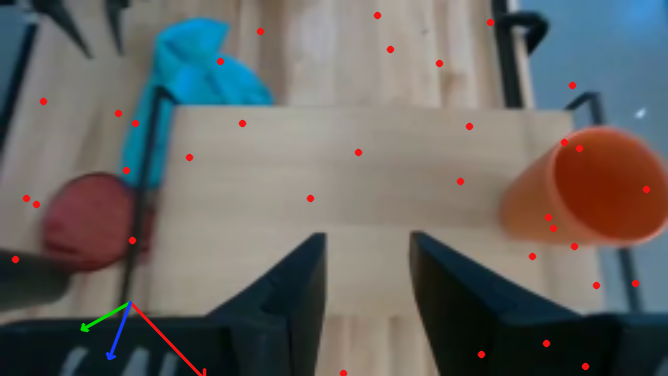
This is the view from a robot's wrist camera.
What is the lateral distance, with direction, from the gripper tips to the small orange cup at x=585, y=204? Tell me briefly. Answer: 19.8 centimeters right, roughly.
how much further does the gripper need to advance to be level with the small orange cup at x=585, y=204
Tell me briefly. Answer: 16.7 centimeters.
